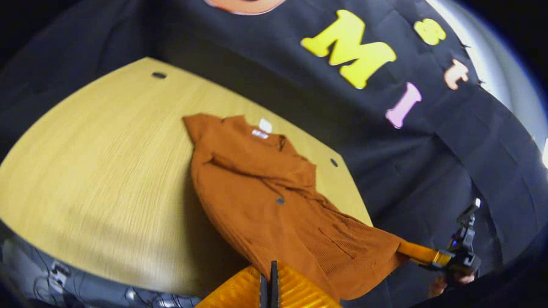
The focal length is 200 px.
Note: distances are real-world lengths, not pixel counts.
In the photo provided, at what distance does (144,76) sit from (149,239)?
562mm

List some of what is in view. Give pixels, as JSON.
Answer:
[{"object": "rust-brown garment", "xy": [274, 203]}, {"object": "bench", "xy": [83, 173]}]

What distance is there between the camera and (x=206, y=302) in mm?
71

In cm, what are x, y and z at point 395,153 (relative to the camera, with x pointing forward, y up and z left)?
(99.6, 2.9, -71.4)

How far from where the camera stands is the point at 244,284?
9.4 centimetres

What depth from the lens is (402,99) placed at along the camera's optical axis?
0.75 meters

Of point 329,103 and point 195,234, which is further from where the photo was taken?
point 329,103

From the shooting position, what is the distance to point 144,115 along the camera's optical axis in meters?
0.38

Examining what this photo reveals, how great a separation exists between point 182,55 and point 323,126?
25.91 inches

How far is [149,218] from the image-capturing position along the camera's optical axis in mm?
236

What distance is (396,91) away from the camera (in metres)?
0.72

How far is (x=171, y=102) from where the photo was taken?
47.2cm

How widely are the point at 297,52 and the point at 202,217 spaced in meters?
0.64

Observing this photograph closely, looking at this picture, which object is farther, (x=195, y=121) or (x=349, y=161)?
(x=349, y=161)

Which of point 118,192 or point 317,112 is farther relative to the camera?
point 317,112

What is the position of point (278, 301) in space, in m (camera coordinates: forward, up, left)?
(0.076, -0.088, -0.003)

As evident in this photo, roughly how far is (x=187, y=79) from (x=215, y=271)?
66.6cm

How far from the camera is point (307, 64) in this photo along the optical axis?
24.88 inches
